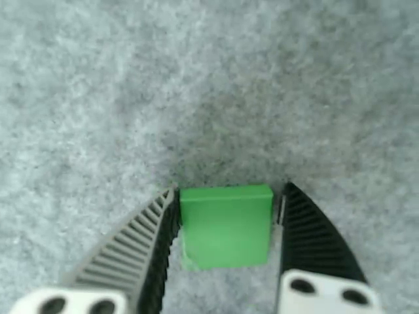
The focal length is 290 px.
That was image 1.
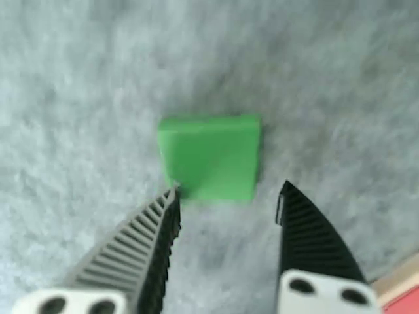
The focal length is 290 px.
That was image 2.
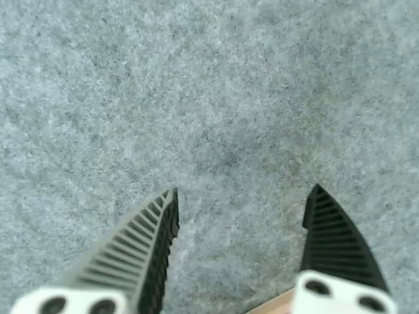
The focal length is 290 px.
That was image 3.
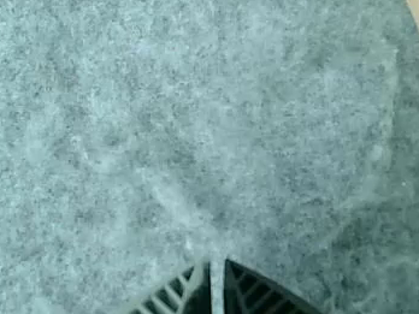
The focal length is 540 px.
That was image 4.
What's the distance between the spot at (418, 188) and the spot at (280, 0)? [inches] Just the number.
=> 2.7
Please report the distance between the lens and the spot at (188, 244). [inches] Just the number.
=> 6.1
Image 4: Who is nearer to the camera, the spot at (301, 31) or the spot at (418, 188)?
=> spot at (418, 188)
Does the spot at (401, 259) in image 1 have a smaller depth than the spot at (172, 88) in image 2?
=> no
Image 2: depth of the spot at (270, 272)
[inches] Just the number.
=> 6.5
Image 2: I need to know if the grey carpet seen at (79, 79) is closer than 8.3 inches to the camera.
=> yes
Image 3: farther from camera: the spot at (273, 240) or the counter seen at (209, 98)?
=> spot at (273, 240)
